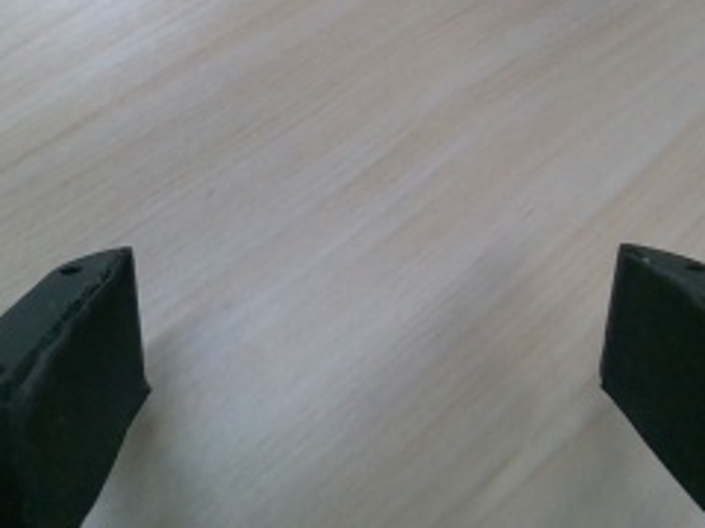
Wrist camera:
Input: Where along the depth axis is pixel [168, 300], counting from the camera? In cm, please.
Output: 12.3 cm
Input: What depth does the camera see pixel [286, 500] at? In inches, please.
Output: 4.4 in
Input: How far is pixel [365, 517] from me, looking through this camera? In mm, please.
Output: 112 mm
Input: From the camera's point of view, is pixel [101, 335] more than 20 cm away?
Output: No
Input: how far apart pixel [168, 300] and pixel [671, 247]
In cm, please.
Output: 10.8 cm
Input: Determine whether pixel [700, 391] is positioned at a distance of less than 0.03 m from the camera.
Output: No
